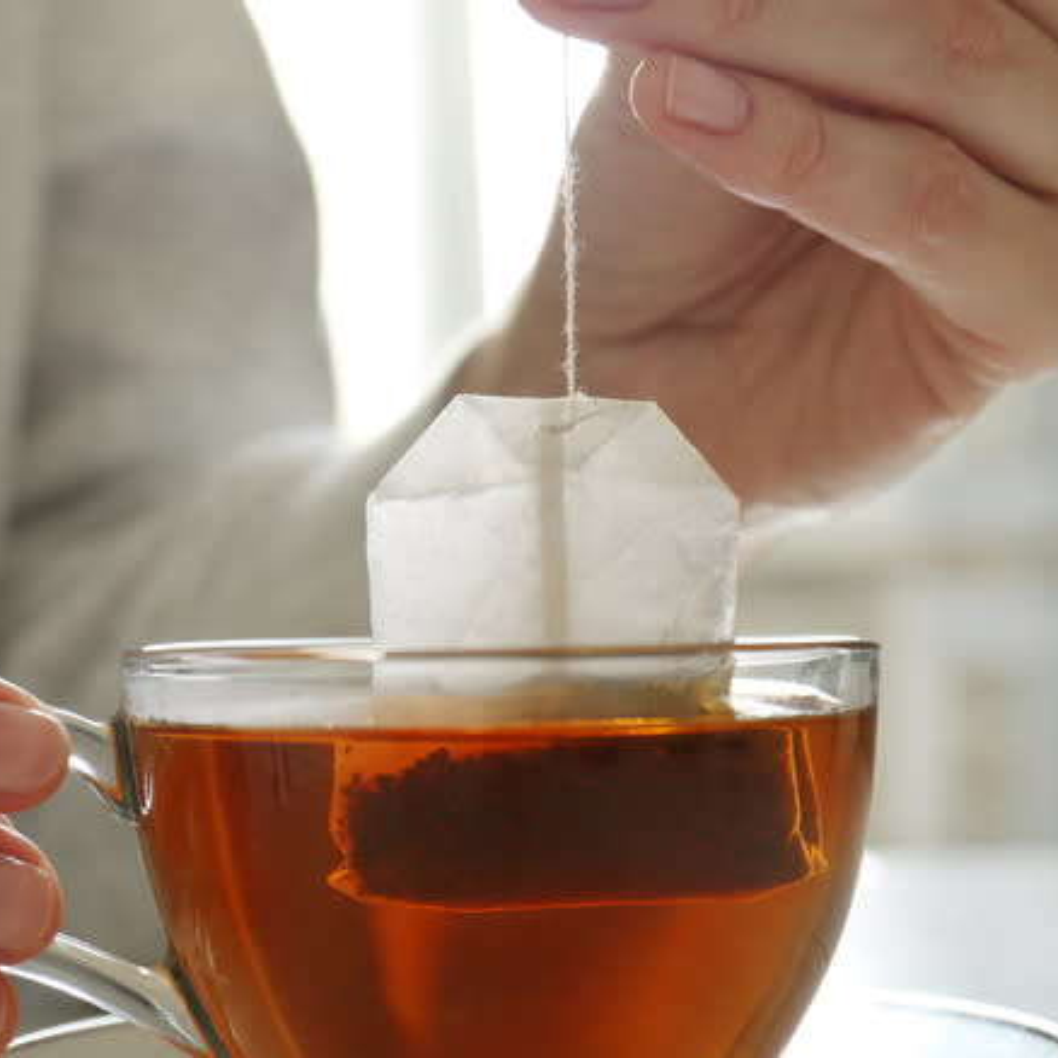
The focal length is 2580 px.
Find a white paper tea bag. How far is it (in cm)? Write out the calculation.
Position in the image: (556, 580)
Edge pixels: (527, 402), (580, 899)
Size in the image = sqrt((580 - 527)^2 + (899 - 402)^2) = 500 px
True size ≈ 6.2 cm
Distance from the camera = focal length * true size / size in the image = 2580 * 6.2 / 500 = 32.0 cm
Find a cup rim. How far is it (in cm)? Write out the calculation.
Position in the image: (530, 650)
Edge pixels: (124, 658), (878, 643)
Size in the image = sqrt((878 - 124)^2 + (658 - 643)^2) = 754 px
True size ≈ 9.2 cm
Distance from the camera = focal length * true size / size in the image = 2580 * 9.2 / 754 = 31.5 cm
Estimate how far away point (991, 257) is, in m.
0.405
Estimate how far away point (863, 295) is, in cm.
47.3
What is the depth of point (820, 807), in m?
0.329
